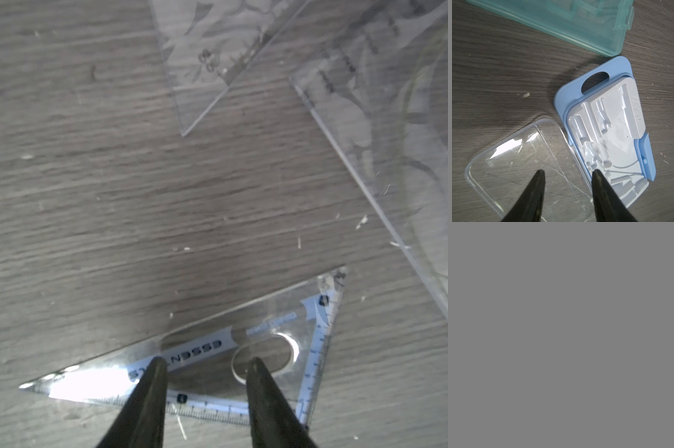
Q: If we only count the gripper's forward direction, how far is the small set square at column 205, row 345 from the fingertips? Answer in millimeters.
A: 7 millimeters
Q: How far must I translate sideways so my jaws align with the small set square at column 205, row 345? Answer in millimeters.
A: Left by 4 millimeters
